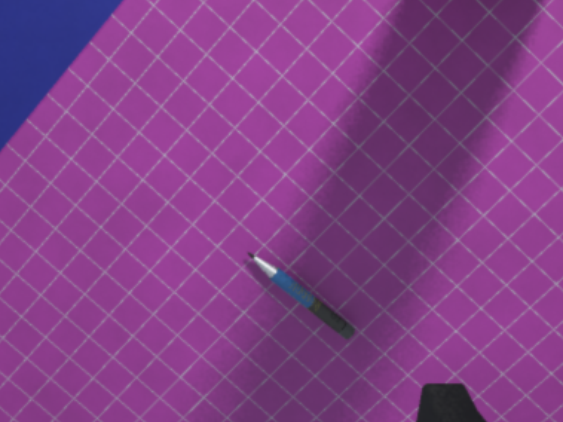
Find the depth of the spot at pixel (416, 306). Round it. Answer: 40 cm
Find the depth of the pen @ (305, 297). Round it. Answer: 39 cm
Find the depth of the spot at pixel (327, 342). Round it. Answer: 41 cm
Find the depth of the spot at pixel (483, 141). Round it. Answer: 38 cm
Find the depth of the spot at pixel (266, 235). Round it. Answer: 39 cm
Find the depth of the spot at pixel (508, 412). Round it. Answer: 42 cm
